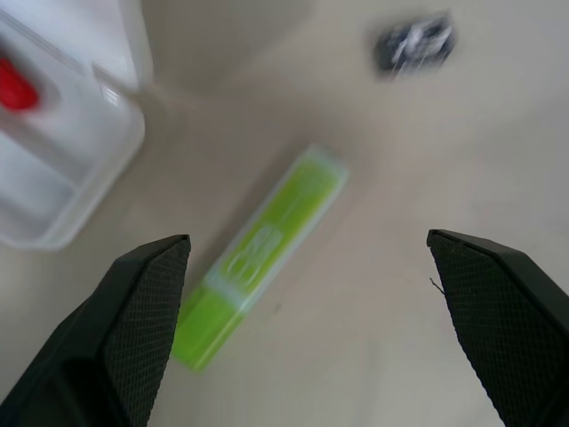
The distance from the camera to the surface at (35, 29) is 17.6 cm.
The segment joining the surface at (436, 255) and the surface at (121, 261) has a length of 8.4 cm.
The camera depth at the surface at (229, 250) is 16.8 cm.
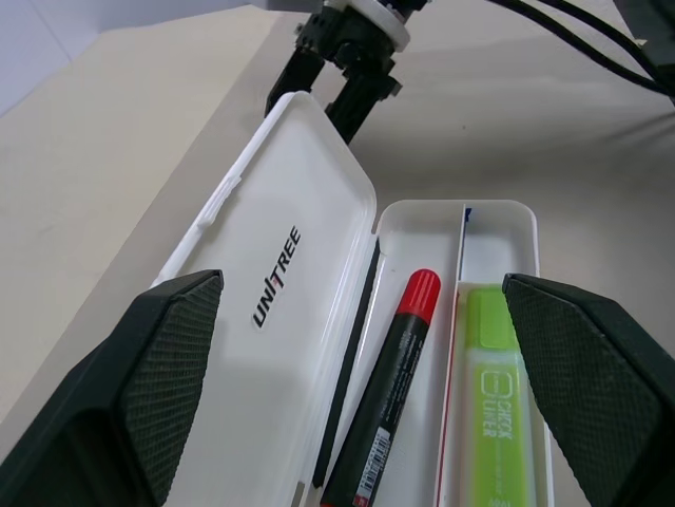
The distance from the camera to the surface at (237, 345) is 14.7 cm.
The segment joining the surface at (412, 444) and the surface at (540, 261) has a length of 11.4 cm.
The camera depth at the surface at (205, 118) is 38.9 cm.
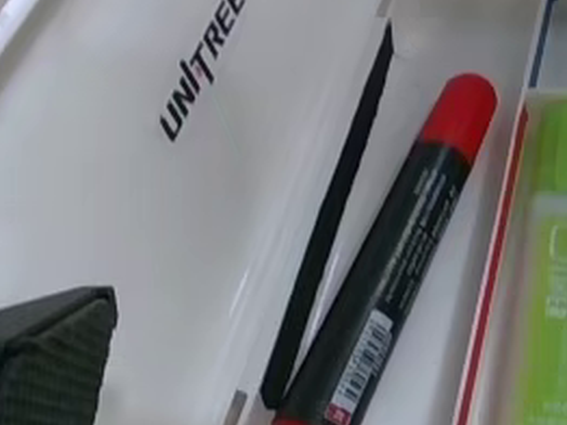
The distance from the camera to the surface at (314, 35) is 25.2 cm.
The segment joining the surface at (314, 35) and the surface at (529, 274) has a length of 9.8 cm.
The camera depth at the surface at (529, 274) is 19.6 cm.
